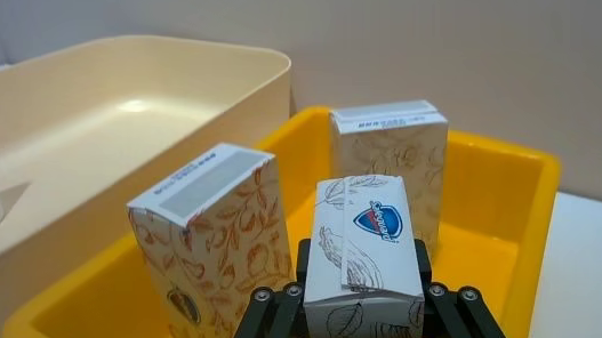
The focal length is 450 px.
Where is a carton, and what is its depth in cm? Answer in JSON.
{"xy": [208, 224], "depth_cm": 17.9}
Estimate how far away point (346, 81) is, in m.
0.42
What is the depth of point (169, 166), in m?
0.28
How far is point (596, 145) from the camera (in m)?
0.34
